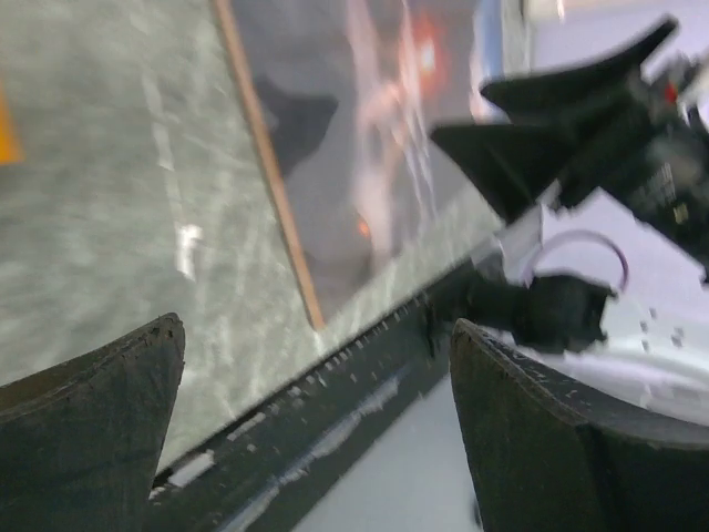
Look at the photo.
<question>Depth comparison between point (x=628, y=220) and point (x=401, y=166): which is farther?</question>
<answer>Point (x=628, y=220).</answer>
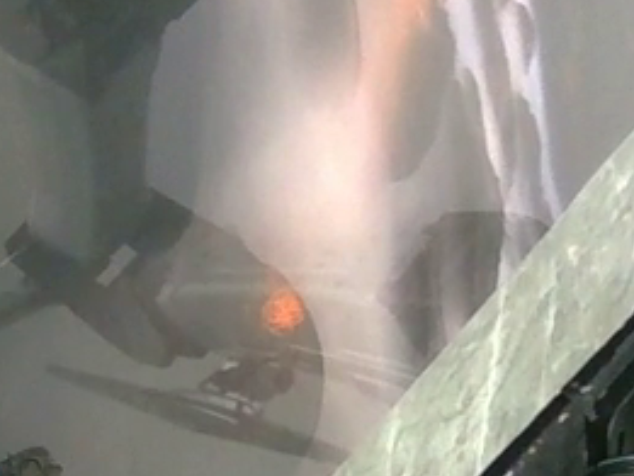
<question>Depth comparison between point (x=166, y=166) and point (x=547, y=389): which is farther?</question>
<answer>Point (x=547, y=389).</answer>
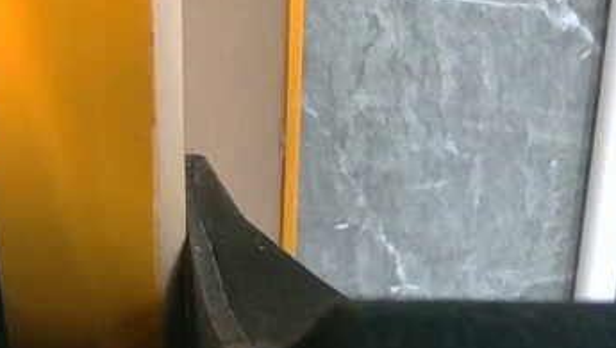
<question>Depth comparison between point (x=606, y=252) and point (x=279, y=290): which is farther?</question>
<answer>Point (x=606, y=252).</answer>
